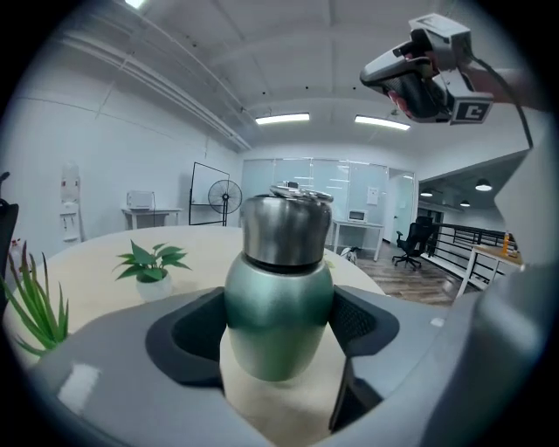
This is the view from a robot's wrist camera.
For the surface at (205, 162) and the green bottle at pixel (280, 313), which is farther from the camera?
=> The surface at (205, 162)
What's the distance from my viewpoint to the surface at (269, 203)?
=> 0.088 m
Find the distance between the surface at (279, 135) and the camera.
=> 3.543 m
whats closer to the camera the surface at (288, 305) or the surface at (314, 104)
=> The surface at (288, 305)
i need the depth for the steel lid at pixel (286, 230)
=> 0.088 m
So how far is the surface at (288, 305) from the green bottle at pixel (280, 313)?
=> 0.009 m
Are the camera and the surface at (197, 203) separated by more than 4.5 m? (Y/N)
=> N
